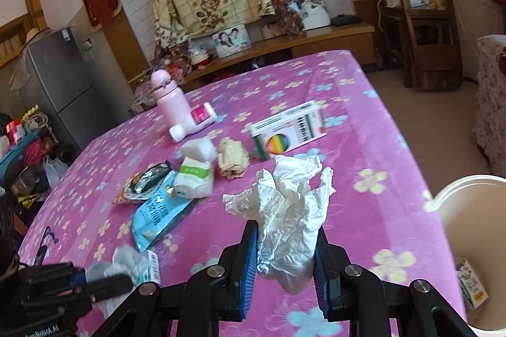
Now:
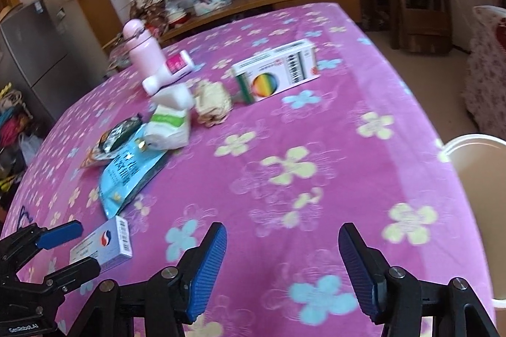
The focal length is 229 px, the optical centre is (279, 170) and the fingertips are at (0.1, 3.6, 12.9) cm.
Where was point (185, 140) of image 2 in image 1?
[210, 190]
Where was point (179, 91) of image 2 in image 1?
[204, 145]
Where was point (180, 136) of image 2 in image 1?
[206, 188]
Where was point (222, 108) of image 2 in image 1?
[241, 164]
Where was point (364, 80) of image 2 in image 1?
[366, 137]
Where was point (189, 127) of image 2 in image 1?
[212, 178]
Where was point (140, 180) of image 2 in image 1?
[169, 222]
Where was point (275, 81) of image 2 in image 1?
[287, 140]
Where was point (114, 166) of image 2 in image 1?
[146, 207]
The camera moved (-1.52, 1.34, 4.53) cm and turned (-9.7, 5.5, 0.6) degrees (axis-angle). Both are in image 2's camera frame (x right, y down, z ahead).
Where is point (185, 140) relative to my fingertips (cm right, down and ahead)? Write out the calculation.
Same point in image 1: (210, 190)
Lens distortion: too large to triangulate
Depth by eye ~ 24.4 cm
Right of the camera ~ -10.7 cm
Down from the camera ~ -3.5 cm
From the fingertips = (right, down, depth) - fingertips = (-10.7, -3.5, 24.4) - (0.1, 3.6, 12.9) = (-10.8, -7.1, 11.5) cm
Between the fingers? no
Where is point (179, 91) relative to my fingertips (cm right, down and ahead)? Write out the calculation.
Same point in image 1: (204, 145)
Lens distortion: too large to triangulate
Depth by eye ~ 29.1 cm
Right of the camera ~ -14.2 cm
Down from the camera ~ -11.3 cm
From the fingertips = (right, down, depth) - fingertips = (-14.2, -11.3, 29.1) - (0.1, 3.6, 12.9) = (-14.3, -14.9, 16.2) cm
Between the fingers? no
